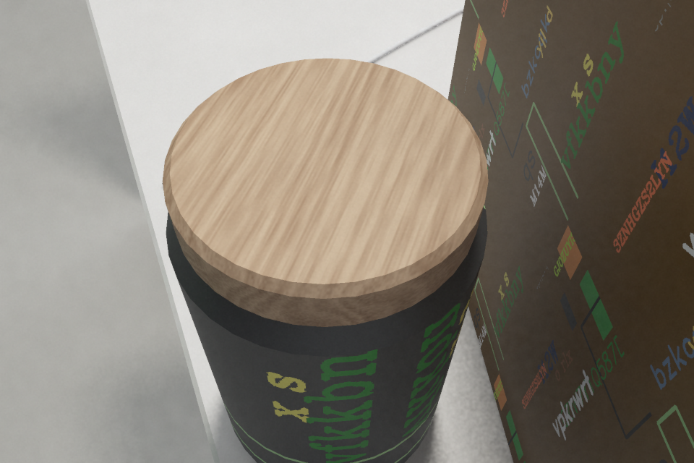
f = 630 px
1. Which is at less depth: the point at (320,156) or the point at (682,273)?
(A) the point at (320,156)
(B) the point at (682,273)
(B)
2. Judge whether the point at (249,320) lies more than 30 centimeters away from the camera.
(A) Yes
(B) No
(B)
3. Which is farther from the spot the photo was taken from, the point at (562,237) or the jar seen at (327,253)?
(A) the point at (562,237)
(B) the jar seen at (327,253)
(A)
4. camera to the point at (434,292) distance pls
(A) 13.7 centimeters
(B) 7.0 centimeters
(A)
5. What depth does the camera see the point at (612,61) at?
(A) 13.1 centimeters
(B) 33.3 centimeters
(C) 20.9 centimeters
(A)
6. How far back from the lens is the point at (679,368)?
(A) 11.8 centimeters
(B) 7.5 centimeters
(A)
